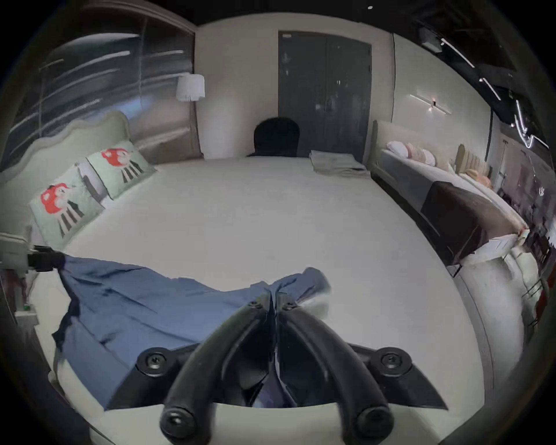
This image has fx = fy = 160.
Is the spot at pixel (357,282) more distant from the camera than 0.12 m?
Yes.

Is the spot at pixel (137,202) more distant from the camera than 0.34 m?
Yes.

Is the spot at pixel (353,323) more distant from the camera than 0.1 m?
Yes.

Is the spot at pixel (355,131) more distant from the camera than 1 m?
Yes.

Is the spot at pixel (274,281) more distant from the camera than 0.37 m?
No.

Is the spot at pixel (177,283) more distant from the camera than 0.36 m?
No.

